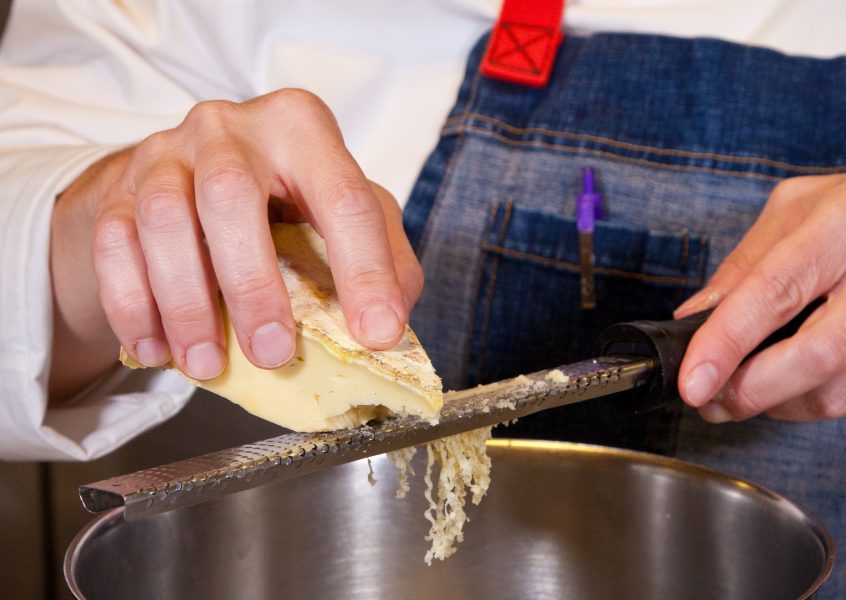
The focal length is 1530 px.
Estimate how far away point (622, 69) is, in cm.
74.5
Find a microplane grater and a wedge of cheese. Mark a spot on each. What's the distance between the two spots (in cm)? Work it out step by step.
Microplane grater: pixel (359, 440), depth ≈ 50.5 cm
Wedge of cheese: pixel (325, 356), depth ≈ 50.0 cm
Offset in the image plane ≈ 3.0 cm
Depth offset = 50.5 - 50.0 = 0.5 cm
Distance = sqrt(offset in the image plane^2 + depth offset^2) = sqrt(3.0^2 + 0.5^2) = 3.0 cm
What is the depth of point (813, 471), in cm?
70.3
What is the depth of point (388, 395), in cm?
49.7
